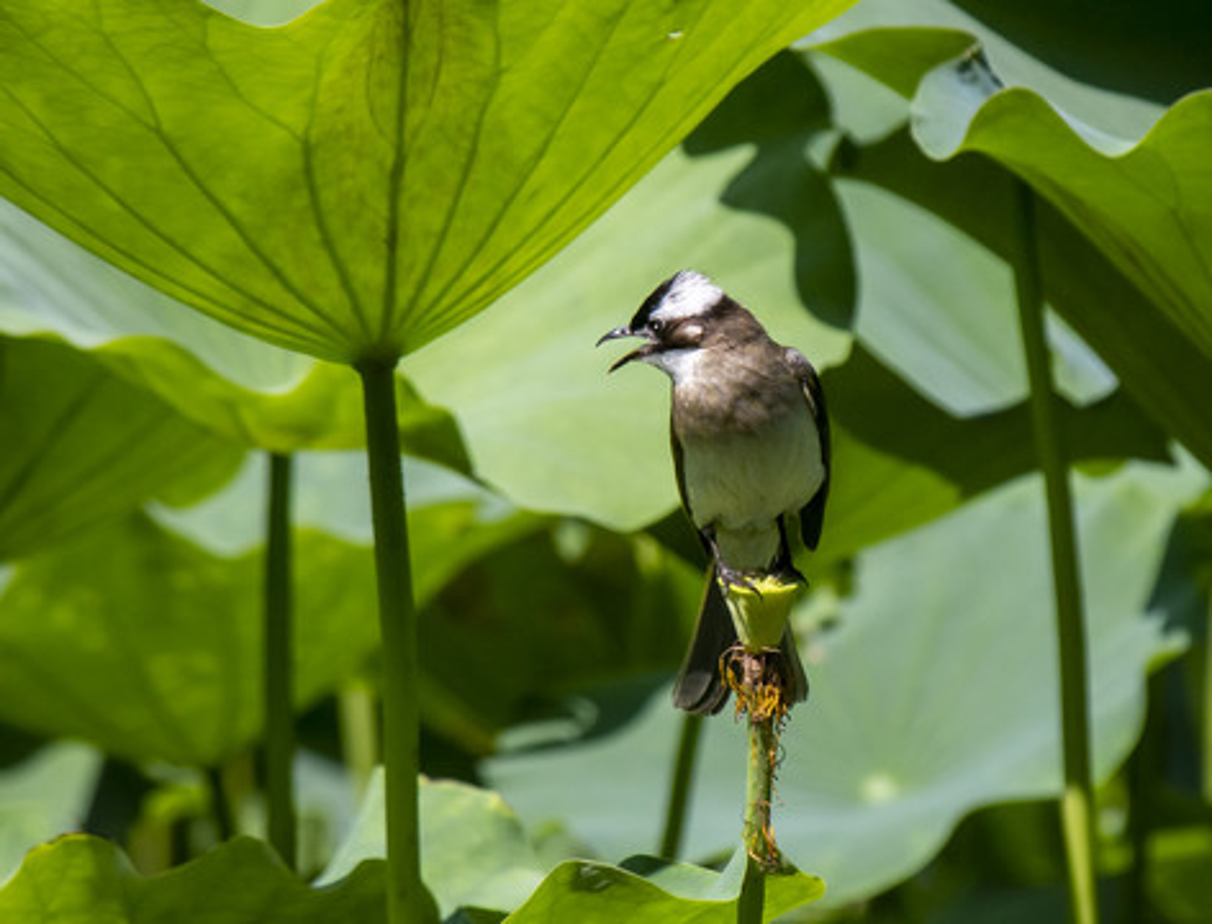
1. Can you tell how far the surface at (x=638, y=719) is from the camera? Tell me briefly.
Approximately 193 cm.
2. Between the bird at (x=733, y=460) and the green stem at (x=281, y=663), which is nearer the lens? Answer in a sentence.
The bird is closer.
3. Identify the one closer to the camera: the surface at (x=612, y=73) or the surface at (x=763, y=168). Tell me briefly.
The surface at (x=612, y=73), I think.
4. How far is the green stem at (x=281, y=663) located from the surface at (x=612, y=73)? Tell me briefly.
approx 43 cm
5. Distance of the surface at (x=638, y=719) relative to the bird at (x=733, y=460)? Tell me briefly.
Just about 92 cm.
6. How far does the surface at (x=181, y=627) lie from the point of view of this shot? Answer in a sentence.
It's 171 cm away.
